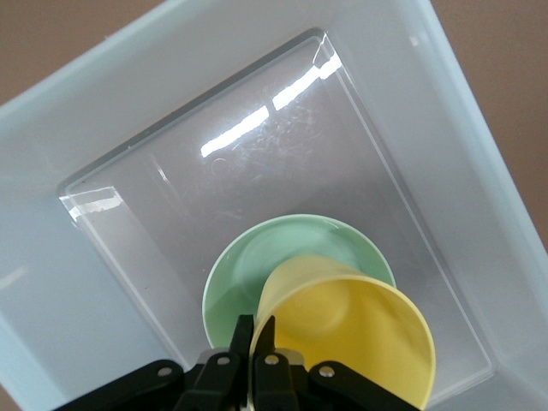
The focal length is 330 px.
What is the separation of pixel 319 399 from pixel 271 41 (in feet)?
0.619

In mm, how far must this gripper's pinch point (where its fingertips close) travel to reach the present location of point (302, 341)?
60

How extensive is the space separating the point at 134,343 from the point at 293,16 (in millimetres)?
235

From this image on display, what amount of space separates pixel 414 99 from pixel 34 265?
237 mm

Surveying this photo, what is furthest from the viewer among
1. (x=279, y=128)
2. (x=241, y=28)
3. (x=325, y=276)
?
(x=279, y=128)

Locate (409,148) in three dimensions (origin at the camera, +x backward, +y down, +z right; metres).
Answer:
(-0.211, -0.039, 0.085)

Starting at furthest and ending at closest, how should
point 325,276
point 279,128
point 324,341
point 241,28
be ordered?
point 279,128, point 324,341, point 241,28, point 325,276

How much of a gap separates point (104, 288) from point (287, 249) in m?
0.133

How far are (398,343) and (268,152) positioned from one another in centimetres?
14.4

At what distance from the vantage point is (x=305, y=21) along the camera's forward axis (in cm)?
20.3

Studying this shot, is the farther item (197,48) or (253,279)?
(253,279)

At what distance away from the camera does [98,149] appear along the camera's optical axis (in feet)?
0.691

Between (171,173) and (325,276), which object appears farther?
(171,173)

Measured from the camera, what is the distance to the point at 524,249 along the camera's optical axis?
165mm

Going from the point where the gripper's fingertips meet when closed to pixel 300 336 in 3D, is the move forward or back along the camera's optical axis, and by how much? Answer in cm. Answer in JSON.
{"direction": "forward", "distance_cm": 5.0}

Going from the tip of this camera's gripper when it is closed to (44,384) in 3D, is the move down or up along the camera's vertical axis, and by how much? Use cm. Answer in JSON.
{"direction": "down", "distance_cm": 2.7}

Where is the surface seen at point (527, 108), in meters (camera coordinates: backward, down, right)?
(-0.232, -0.071, 0.176)

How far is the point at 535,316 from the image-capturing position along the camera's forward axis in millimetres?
186

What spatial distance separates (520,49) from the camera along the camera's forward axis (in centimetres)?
22.6

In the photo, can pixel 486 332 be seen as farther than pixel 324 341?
Yes

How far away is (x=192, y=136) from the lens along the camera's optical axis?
23.1 cm

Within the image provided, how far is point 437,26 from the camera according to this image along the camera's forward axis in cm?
14.9

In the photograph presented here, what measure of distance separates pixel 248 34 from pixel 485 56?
0.547 feet

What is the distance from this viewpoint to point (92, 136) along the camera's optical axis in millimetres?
186

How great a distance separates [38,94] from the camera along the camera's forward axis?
12.4cm

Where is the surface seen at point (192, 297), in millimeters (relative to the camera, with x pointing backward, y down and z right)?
(-251, 67, -64)

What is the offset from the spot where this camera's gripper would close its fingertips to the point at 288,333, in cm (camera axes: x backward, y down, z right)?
(-4.9, 1.8, 1.8)
